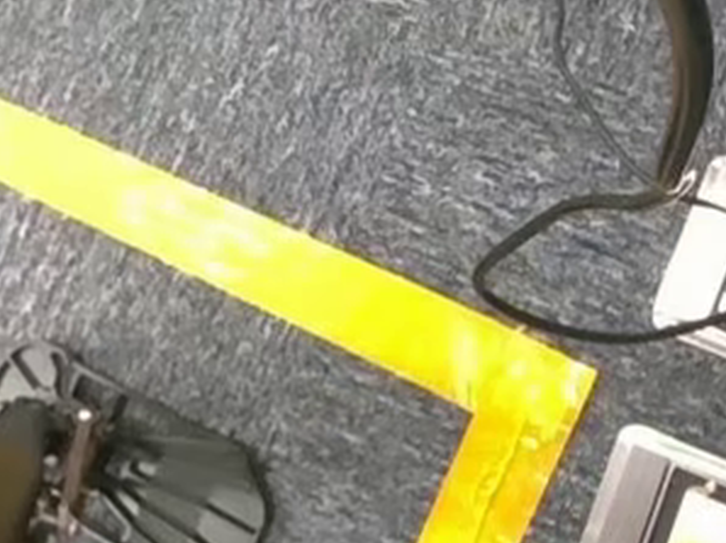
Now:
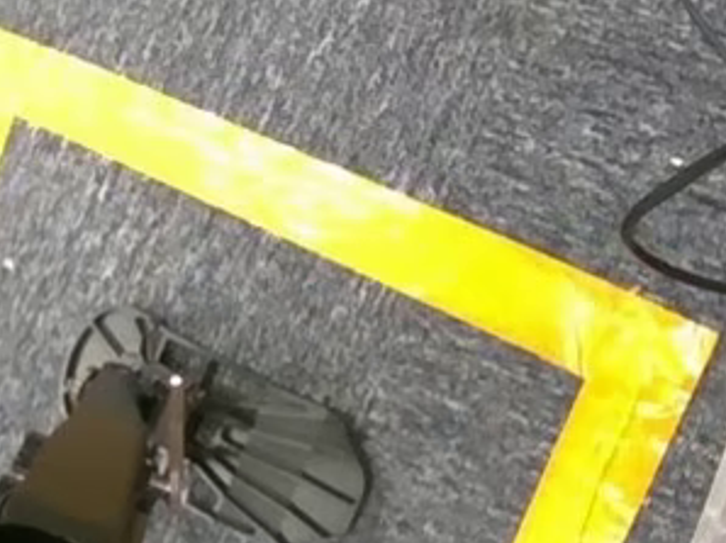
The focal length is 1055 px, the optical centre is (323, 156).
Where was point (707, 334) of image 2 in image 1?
[587, 371]
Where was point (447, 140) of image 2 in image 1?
[349, 183]
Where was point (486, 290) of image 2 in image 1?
[383, 328]
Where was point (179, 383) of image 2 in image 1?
[87, 417]
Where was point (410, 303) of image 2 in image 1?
[312, 339]
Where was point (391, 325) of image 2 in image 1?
[293, 360]
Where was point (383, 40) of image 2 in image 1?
[291, 86]
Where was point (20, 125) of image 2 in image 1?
out of view
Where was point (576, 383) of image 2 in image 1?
[465, 417]
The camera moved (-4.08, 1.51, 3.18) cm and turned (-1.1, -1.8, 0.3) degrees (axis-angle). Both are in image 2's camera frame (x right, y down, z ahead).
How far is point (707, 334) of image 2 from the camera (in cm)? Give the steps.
In image 1: (587, 371)
Lens distortion: small
Corrected for the turn = (587, 371) rotated by (1.1, 1.8, -0.3) degrees = (623, 350)
Shift in x = 623 - 707 = -84 px
Pixels from centre = 623 - 323 = 300 px
Depth = (focal length × move right - pixels from centre × move ahead) / shift = (1055 × (-4.08) - 300 × 3.18) / (-84) = (-4304.4 - 954) / (-84) = -5258.4 / (-84) = 62.6 cm
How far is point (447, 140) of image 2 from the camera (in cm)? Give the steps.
In image 1: (349, 183)
Lens distortion: small
Corrected for the turn = (349, 183) rotated by (1.1, 1.8, -0.3) degrees = (382, 163)
Shift in x = 382 - 447 = -65 px
Pixels from centre = 382 - 323 = 59 px
Depth = (focal length × move right - pixels from centre × move ahead) / shift = (1055 × (-4.08) - 59 × 3.18) / (-65) = (-4304.4 - 187.62) / (-65) = -4492.02 / (-65) = 69.1 cm
